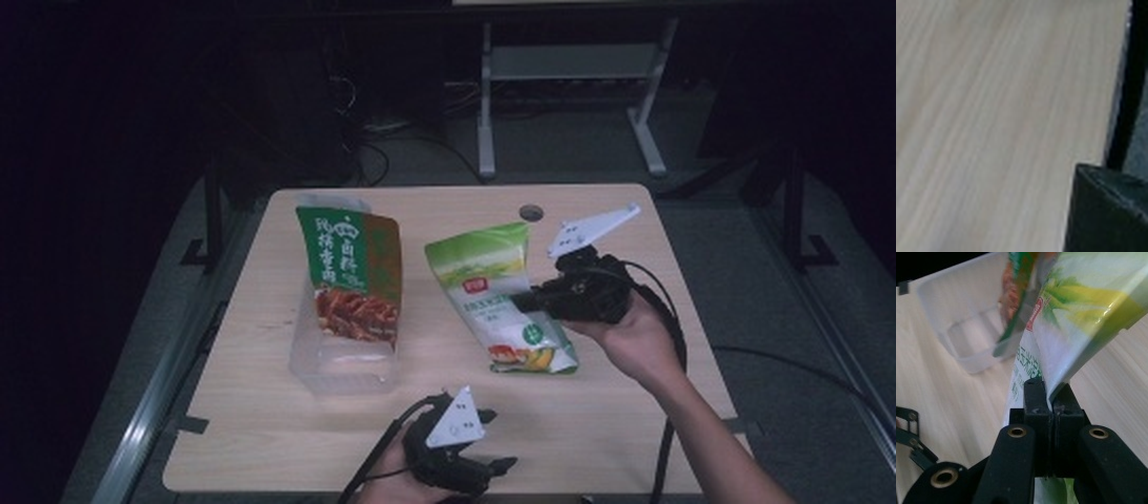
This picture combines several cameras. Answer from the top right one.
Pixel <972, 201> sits 19 cm from the camera.
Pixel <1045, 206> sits 19 cm from the camera.
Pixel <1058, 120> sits 22 cm from the camera.
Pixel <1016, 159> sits 20 cm from the camera.
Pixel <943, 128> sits 20 cm from the camera.
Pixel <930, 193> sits 19 cm from the camera.
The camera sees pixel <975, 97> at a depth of 22 cm.
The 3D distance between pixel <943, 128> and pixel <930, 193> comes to 3 cm.
